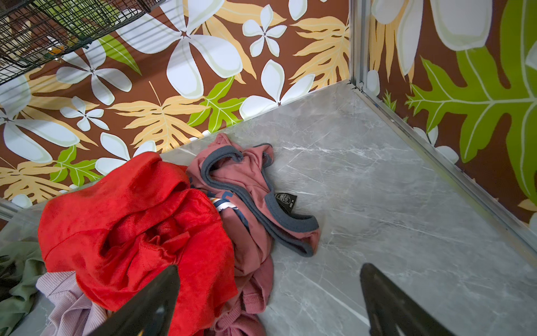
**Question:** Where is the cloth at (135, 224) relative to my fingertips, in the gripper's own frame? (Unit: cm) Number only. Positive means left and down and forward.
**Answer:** (14.4, 5.9, 9.9)

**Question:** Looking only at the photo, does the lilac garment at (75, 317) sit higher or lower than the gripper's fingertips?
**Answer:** lower

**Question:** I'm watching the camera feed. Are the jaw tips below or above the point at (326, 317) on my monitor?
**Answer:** above

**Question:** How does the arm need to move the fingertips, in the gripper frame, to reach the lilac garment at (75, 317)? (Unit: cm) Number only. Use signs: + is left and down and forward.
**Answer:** (23.6, 17.2, 7.0)

